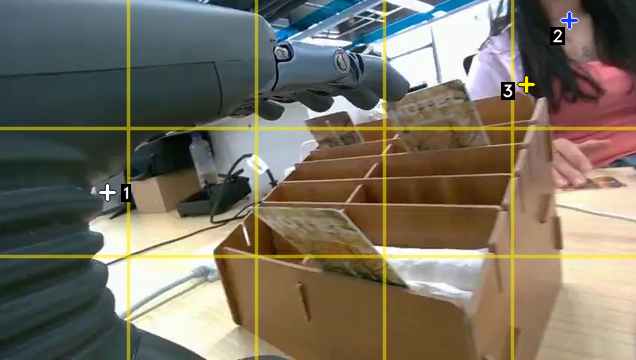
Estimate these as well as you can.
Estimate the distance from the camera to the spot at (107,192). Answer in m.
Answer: Looks like 1.346 m.
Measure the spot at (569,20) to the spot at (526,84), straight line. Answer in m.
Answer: Close to 0.144 m.
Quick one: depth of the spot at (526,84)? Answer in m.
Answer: The spot at (526,84) sits about 0.695 m away.
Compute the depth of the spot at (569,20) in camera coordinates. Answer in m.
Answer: The spot at (569,20) sits about 0.658 m away.
